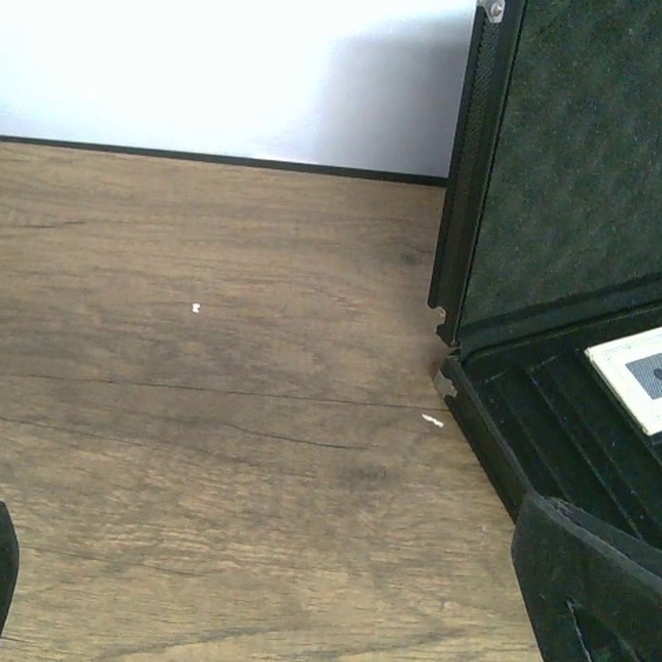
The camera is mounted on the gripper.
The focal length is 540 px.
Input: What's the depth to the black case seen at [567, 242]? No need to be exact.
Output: 13 inches
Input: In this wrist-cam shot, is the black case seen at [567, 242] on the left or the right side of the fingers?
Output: right
